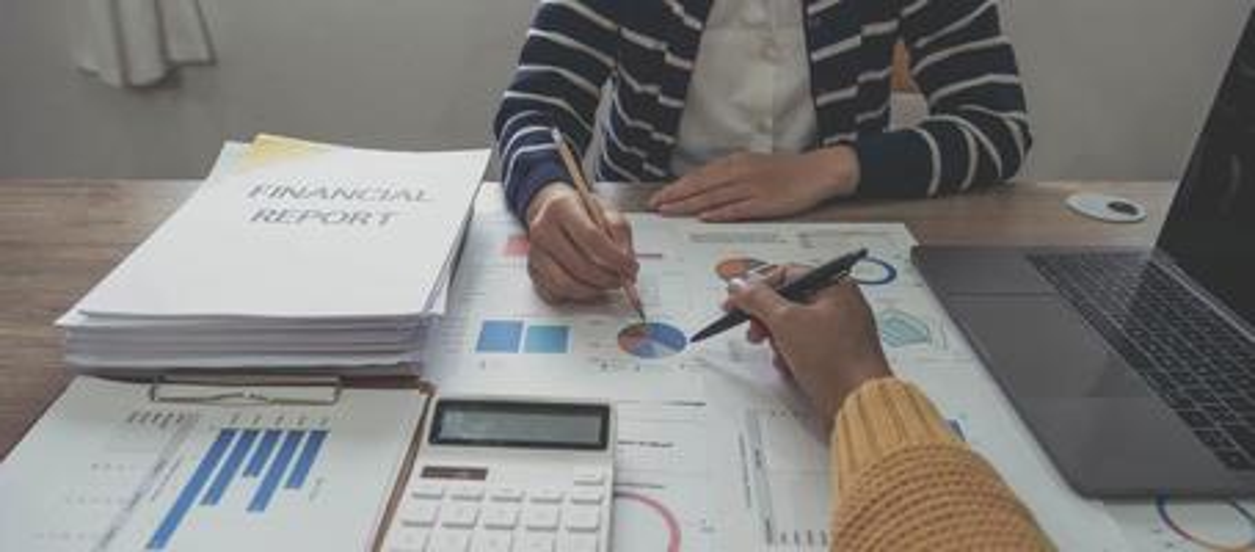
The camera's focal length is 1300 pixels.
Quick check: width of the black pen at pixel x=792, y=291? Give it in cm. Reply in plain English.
It's about 1.2 cm across.
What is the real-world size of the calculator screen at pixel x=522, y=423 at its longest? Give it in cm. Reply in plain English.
Probably 10.6 cm.
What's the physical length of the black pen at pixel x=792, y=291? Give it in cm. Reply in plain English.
Approximately 13.3 cm.
